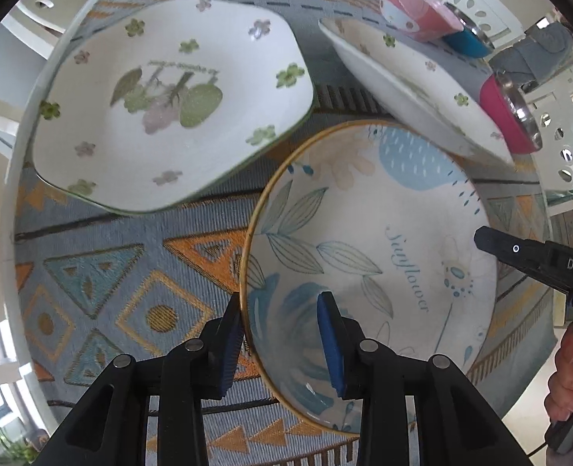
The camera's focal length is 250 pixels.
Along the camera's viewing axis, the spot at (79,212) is 11.8 cm out.
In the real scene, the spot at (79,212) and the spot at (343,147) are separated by 17.3 cm, point to point.
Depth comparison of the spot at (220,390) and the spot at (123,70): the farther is the spot at (123,70).
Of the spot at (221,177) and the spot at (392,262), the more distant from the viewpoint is the spot at (392,262).
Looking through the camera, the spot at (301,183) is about 12.9 cm away.
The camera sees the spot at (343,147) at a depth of 13.5 cm.
